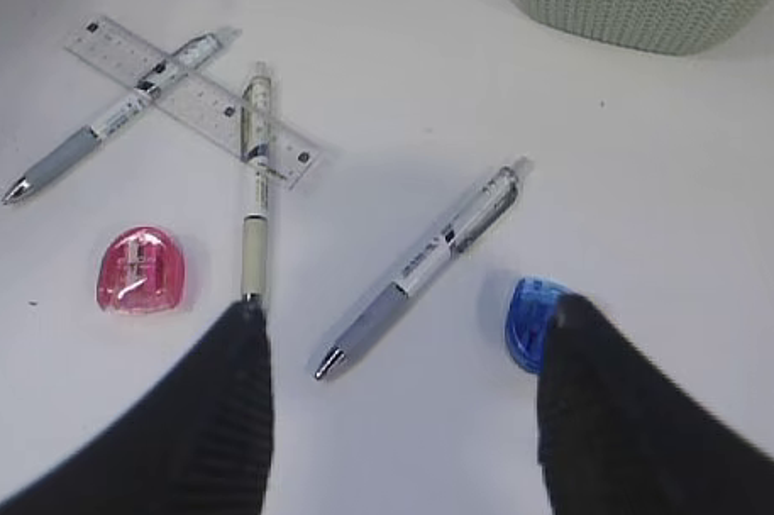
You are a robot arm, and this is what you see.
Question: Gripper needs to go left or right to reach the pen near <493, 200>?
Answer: right

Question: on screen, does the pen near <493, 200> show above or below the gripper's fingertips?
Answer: above

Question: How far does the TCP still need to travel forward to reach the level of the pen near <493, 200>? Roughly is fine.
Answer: 26cm

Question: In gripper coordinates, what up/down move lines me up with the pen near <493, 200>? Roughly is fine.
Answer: 12cm down

